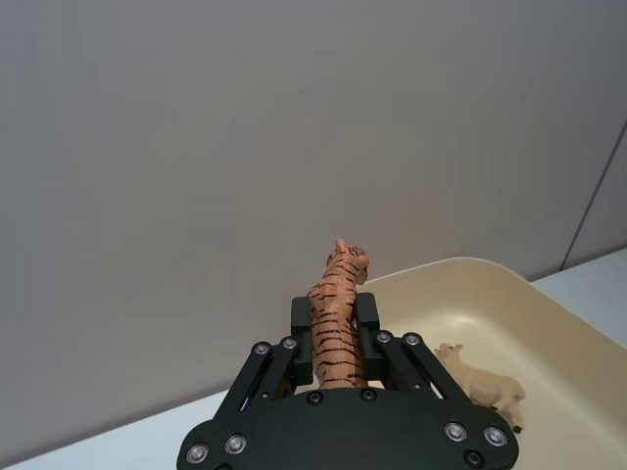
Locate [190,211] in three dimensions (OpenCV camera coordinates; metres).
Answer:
(-0.089, -0.018, 0.282)

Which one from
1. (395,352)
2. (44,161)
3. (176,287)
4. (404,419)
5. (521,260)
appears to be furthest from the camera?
(521,260)

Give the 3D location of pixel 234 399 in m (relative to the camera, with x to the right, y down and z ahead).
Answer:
(-0.027, 0.055, 0.131)

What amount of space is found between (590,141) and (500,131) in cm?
16.1

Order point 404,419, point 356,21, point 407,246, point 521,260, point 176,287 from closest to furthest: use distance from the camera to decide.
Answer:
point 404,419 < point 356,21 < point 176,287 < point 407,246 < point 521,260

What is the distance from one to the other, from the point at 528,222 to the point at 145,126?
1.473ft

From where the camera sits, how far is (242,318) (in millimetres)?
355

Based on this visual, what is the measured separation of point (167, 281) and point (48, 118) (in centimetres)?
13.7

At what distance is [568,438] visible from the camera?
1.130ft

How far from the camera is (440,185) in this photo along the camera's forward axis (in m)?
0.380

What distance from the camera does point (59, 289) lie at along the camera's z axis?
0.267 m

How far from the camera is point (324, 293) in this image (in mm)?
171

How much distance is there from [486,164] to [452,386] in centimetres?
32.0

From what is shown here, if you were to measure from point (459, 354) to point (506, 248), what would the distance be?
16.4 cm

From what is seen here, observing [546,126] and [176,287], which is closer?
[176,287]

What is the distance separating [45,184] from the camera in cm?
23.2

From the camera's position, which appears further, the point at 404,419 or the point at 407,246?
the point at 407,246

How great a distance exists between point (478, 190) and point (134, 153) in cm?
33.4

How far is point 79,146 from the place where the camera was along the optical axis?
9.05 inches

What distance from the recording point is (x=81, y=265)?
266 millimetres

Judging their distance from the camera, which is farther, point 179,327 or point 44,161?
point 179,327

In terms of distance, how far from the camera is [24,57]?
199 mm

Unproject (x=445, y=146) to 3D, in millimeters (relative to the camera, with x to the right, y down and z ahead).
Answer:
(124, -84, 358)
